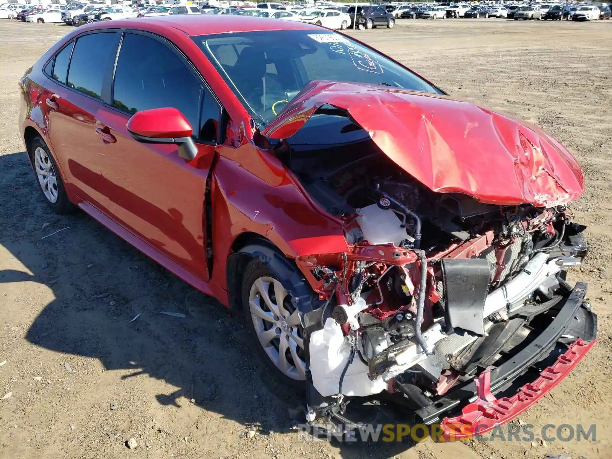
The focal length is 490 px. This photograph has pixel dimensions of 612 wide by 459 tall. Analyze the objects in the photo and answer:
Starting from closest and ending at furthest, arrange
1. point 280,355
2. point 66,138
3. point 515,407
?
point 515,407, point 280,355, point 66,138

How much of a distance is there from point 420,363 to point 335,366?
39 centimetres

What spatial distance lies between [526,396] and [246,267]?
1.53m

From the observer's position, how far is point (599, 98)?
1007 cm

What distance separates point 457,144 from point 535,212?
2.65 feet

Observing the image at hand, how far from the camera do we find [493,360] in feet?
8.16

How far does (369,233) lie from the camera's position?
2.29 meters

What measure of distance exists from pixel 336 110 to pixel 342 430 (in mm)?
1650

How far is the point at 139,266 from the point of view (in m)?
4.11

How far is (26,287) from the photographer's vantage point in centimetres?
386

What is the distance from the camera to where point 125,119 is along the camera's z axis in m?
3.40

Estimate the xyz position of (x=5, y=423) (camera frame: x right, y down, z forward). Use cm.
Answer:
(-163, 105, 263)

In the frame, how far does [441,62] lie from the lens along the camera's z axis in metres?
15.5

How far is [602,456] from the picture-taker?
2.38 meters

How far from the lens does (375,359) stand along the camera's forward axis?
2096mm

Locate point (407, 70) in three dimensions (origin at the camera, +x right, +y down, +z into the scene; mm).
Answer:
(814, -1279, 3904)

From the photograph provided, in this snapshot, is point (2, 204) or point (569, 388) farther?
point (2, 204)

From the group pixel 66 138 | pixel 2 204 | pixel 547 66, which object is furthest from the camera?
pixel 547 66

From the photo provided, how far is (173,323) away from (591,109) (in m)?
8.91

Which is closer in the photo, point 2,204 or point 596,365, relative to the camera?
point 596,365

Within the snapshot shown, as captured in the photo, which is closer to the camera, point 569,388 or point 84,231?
point 569,388

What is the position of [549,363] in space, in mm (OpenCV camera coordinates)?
(1290, 710, 2576)

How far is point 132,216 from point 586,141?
6553mm
